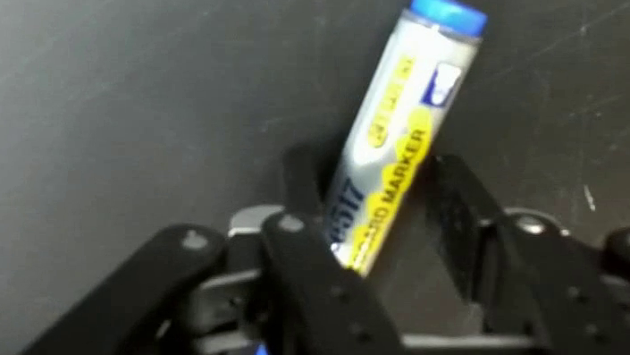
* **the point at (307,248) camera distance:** 11.9 centimeters
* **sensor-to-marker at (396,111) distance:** 15.7 centimeters
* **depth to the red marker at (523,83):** red marker not visible
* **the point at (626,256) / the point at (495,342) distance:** 3.6 centimeters
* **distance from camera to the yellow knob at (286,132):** no yellow knob in view
